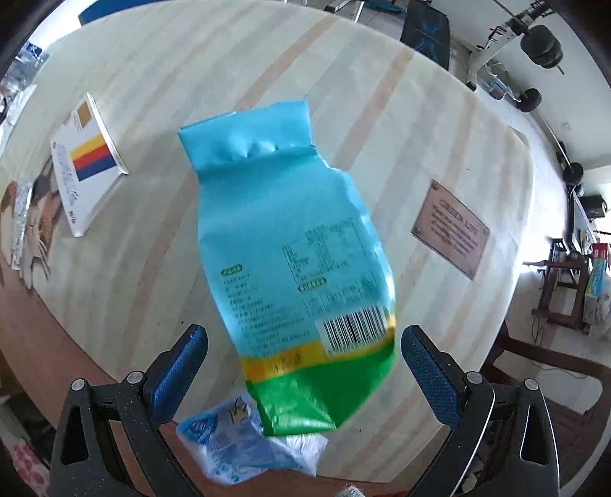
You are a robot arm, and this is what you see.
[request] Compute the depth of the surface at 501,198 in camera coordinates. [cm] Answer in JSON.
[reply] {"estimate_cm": 17.9}
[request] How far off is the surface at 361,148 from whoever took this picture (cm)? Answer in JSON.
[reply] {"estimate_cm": 16.9}
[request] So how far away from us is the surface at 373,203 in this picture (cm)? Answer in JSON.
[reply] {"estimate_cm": 17.1}
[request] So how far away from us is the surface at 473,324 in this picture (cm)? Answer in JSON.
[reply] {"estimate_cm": 17.8}
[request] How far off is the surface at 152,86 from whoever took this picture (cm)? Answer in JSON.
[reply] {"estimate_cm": 15.3}
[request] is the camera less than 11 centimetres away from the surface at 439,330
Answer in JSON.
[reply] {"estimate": false}
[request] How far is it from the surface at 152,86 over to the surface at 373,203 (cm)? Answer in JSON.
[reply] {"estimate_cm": 24.3}
